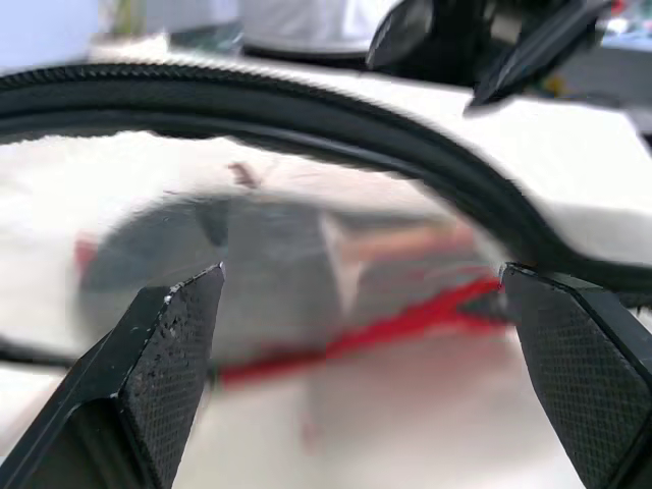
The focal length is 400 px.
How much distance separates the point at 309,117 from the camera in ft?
0.326

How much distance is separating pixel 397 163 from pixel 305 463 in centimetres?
13.9

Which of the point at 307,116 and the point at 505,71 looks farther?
the point at 505,71

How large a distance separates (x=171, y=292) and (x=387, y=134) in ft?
0.215

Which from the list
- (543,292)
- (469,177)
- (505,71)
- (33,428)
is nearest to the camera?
(33,428)

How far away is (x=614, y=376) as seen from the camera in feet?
0.203

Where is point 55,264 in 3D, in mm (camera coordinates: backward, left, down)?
(-267, 181, 12)

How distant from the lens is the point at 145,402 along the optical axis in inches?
2.39

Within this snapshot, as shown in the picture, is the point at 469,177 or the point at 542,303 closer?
the point at 542,303

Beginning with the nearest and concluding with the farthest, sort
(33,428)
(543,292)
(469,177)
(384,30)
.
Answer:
(33,428)
(543,292)
(469,177)
(384,30)

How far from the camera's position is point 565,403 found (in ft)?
0.246

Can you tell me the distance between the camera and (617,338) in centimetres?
6.2

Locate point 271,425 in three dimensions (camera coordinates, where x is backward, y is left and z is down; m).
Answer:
(-0.189, 0.026, 0.084)

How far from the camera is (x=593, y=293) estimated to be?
0.072m

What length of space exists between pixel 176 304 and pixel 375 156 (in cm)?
6.2

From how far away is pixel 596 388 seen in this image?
66mm

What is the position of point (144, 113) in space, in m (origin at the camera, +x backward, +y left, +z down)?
(-0.096, 0.044, -0.032)

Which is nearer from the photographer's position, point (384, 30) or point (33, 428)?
point (33, 428)

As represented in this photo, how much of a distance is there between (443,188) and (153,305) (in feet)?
0.264

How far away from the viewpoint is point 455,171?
0.110 m

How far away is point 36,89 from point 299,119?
0.062 m

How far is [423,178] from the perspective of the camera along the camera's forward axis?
11.1 cm

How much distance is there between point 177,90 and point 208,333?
0.188 ft
